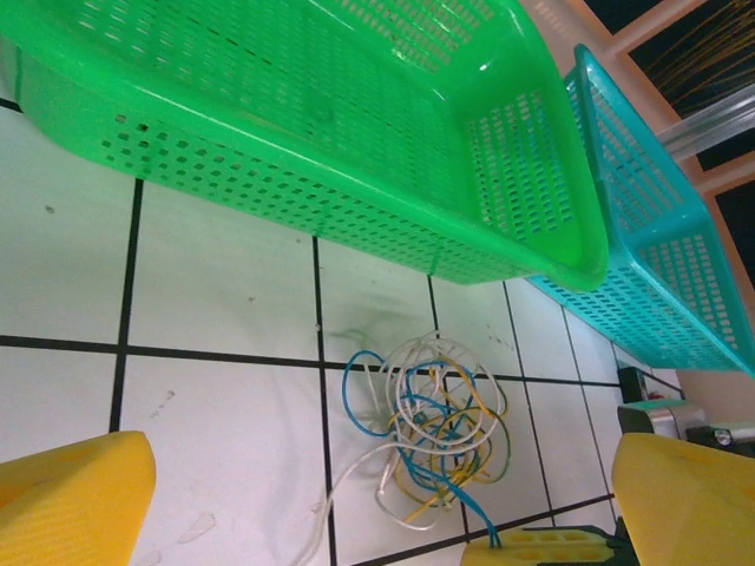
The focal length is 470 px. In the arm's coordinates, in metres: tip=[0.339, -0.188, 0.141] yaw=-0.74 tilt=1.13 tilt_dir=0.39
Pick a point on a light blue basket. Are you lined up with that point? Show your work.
Light blue basket: pixel (667, 303)
Spot straight below the gripper: (152, 492)
Gap right in the image ≈ 0.356 m
Gap up in the image ≈ 0.163 m
Image right, in the arm's axes = (cos(yaw), sin(yaw)) = (cos(-0.74), sin(-0.74)) = (0.738, -0.674)
Image up, in the arm's axes = (-sin(yaw), cos(yaw)) = (0.674, 0.738)
Move = gap right * image right + gap up * image up = 0.356 * (0.738, -0.674) + 0.163 * (0.674, 0.738) = (0.373, -0.120) m
Target = tip + move = (0.339, -0.188) + (0.373, -0.120) = (0.712, -0.308) m
Distance to move = sqrt(0.373^2 + (-0.120)^2) = 0.392 m
Lined up (within 0.02 m)? 0.392 >= 0.02, so no
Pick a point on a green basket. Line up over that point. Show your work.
Green basket: pixel (402, 130)
Spot straight below the gripper: (152, 492)
Gap right in the image ≈ 0.129 m
Gap up in the image ≈ 0.275 m
Image right, in the arm's axes = (cos(yaw), sin(yaw)) = (cos(-0.74), sin(-0.74)) = (0.738, -0.674)
Image up, in the arm's axes = (-sin(yaw), cos(yaw)) = (0.674, 0.738)
Move = gap right * image right + gap up * image up = 0.129 * (0.738, -0.674) + 0.275 * (0.674, 0.738) = (0.281, 0.116) m
Target = tip + move = (0.339, -0.188) + (0.281, 0.116) = (0.620, -0.072) m
Distance to move = sqrt(0.281^2 + 0.116^2) = 0.304 m
Lined up to begin with (within 0.02 m)? 0.304 >= 0.02, so no
